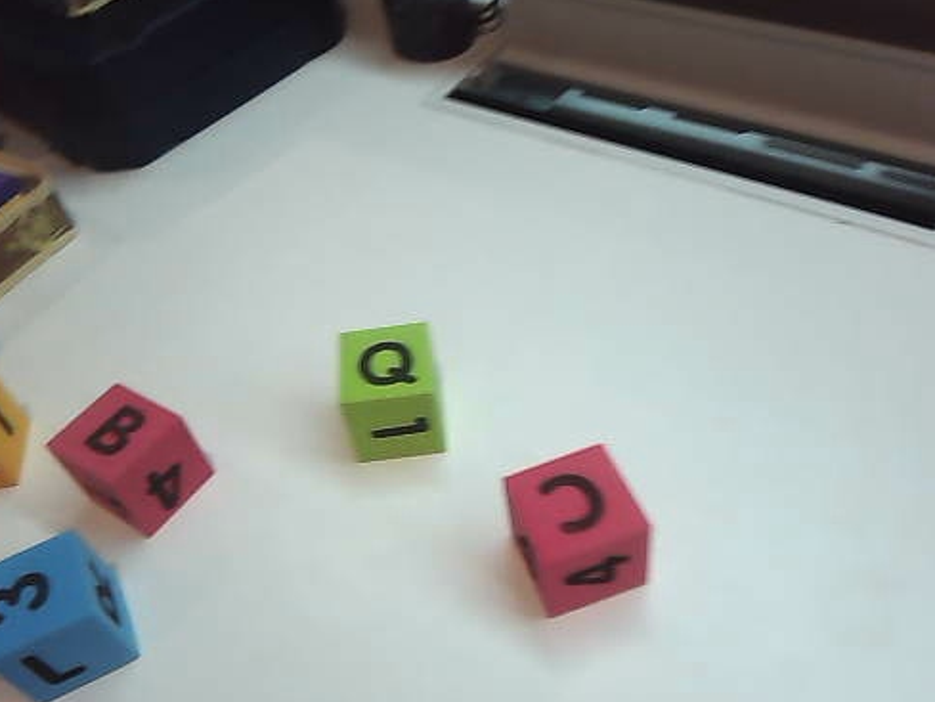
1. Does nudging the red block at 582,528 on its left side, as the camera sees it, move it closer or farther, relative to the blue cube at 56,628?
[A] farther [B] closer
[A]
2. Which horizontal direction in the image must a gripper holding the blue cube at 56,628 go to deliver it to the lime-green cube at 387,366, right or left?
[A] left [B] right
[B]
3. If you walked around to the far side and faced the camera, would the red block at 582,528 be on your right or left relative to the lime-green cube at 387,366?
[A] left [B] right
[A]
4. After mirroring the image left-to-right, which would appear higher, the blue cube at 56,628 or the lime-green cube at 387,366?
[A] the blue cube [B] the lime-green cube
[B]
